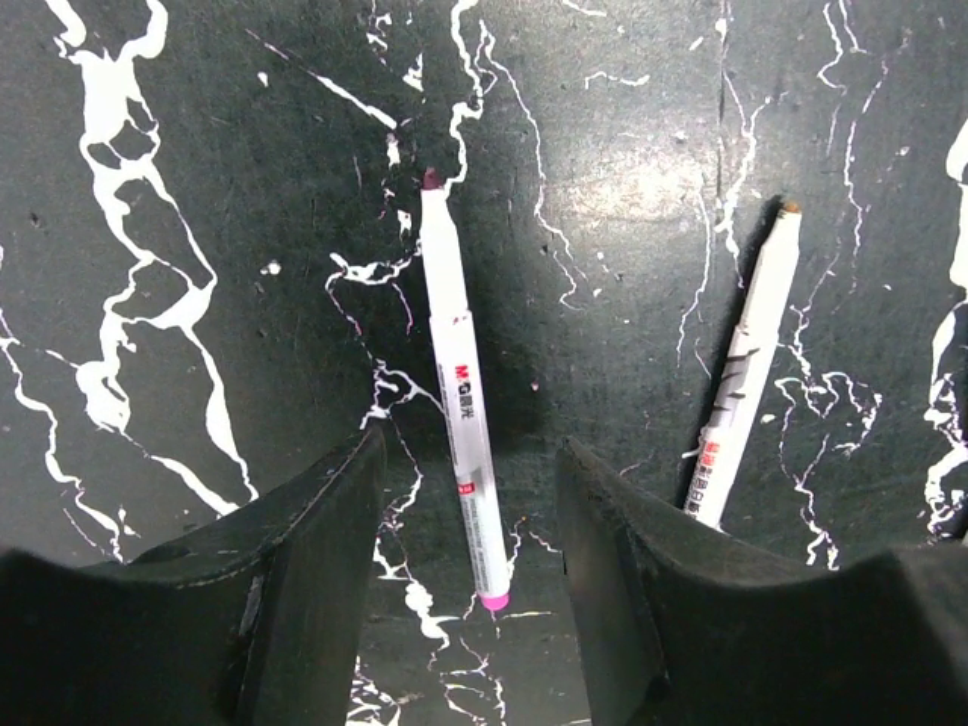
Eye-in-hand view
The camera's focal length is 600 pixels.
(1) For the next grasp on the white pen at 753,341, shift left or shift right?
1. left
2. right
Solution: 2
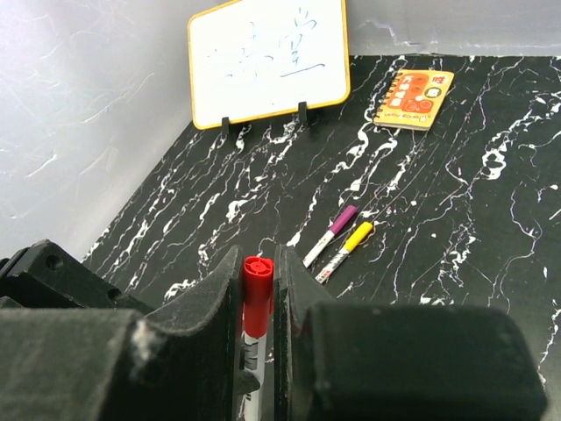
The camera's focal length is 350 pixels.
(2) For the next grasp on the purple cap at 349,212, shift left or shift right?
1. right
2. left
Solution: 1
